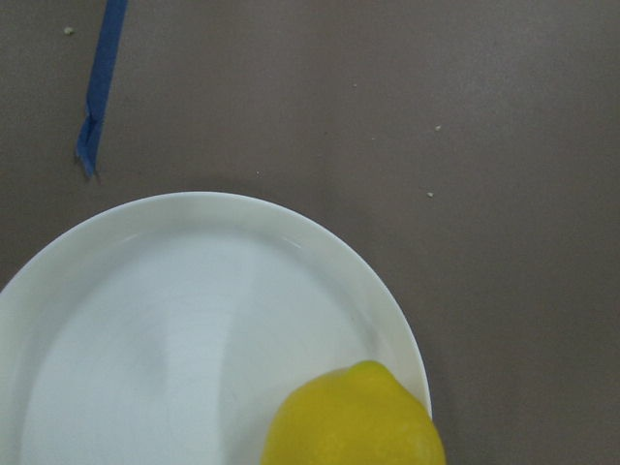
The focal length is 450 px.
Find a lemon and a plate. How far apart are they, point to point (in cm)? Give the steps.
Lemon: at (353, 419), depth: about 15.9 cm
Plate: at (185, 310), depth: about 19.2 cm
Difference in the image plane: about 7.6 cm
Depth difference = 19.2 - 15.9 = 3.3 cm
Distance = sqrt(difference in the image plane^2 + depth difference^2) = sqrt(7.6^2 + 3.3^2) = 8.3 cm
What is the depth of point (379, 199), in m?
0.204
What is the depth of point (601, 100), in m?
0.218
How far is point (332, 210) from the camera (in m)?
0.202
